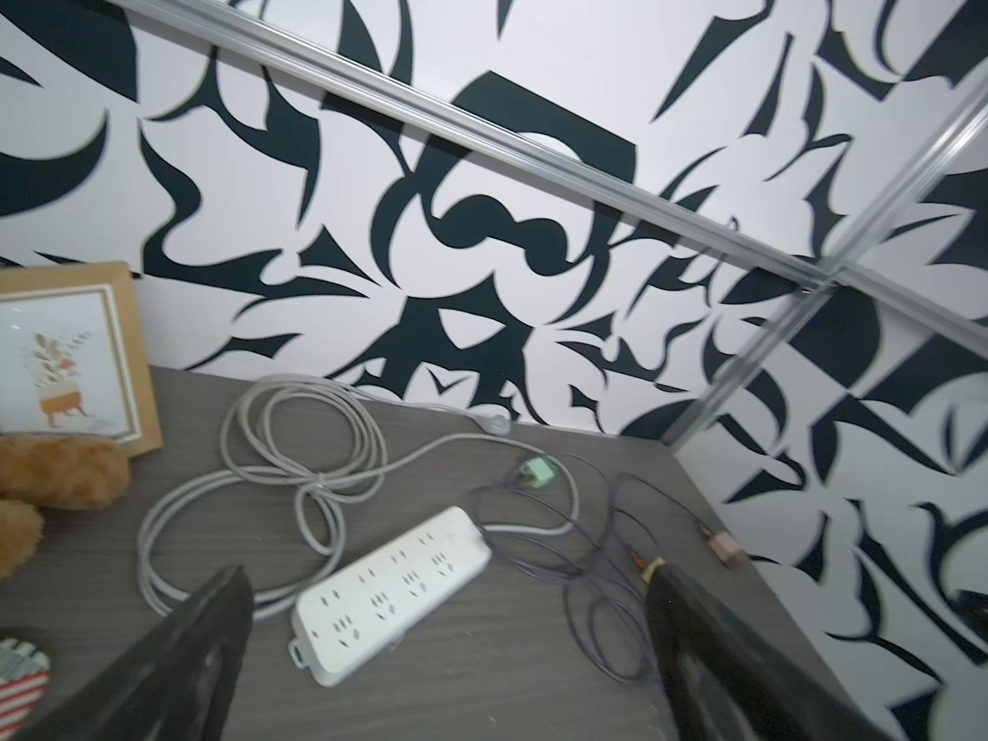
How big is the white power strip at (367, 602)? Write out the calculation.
Real span: about 23.1 cm
Opposite edges: (292, 658), (475, 525)
Span in pixels = sqrt((475 - 292)^2 + (658 - 525)^2) = 226 px
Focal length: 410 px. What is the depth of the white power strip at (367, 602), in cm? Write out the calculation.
Depth = focal length * real span / span in pixels = 410 * 23.1 / 226 = 41.9 cm
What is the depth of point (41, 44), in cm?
36.7
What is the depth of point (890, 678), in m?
0.619
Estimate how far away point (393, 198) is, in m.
0.521
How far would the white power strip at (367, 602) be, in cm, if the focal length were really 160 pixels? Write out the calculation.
Depth = focal length * real span / span in pixels = 160 * 23.1 / 226 = 16.4 cm
